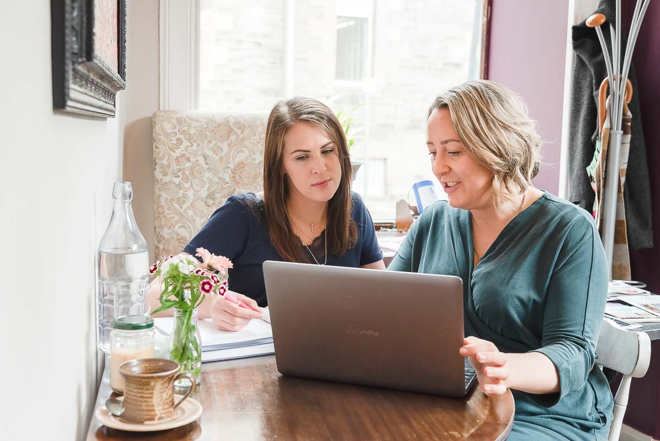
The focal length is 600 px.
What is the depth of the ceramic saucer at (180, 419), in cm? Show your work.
Edge pixels: (97, 420), (203, 410)
Real span ≈ 14.9 cm
Apparent span = √((203 − 97)² + (420 − 410)²) = 106 px
Depth = focal length × real span / apparent span = 600 × 14.9 / 106 = 84.3 cm
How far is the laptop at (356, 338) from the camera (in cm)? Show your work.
Edge pixels: (269, 319), (463, 335)
Real span ≈ 31.9 cm
Apparent span = √((463 − 269)² + (335 − 319)²) = 195 px
Depth = focal length × real span / apparent span = 600 × 31.9 / 195 = 98.2 cm
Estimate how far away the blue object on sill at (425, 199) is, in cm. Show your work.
Edge pixels: (414, 183), (421, 213)
Real span ≈ 14.7 cm
Apparent span = √((421 − 414)² + (213 − 183)²) = 31 px
Depth = focal length × real span / apparent span = 600 × 14.7 / 31 = 284.5 cm
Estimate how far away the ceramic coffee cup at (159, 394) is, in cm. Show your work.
Edge pixels: (123, 389), (195, 389)
Real span ≈ 9.9 cm
Apparent span = 195 − 123 = 72 px
Depth = focal length × real span / apparent span = 600 × 9.9 / 72 = 82.5 cm
